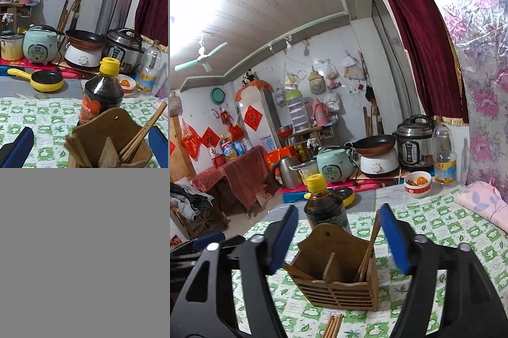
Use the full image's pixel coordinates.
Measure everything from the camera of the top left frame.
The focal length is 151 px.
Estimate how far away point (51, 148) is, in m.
0.372
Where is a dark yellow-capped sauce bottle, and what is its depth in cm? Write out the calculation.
Location: (103, 91)
Opposite edges: (99, 114), (110, 57)
Size in pixels = √((110 − 99)² + (114 − 57)²) = 58 px
Actual size ≈ 10.0 cm
Depth = focal length × actual size ÷ size in pixels = 151 × 10.0 ÷ 58 = 26.0 cm
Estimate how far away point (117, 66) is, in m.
0.254
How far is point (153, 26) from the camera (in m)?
0.879
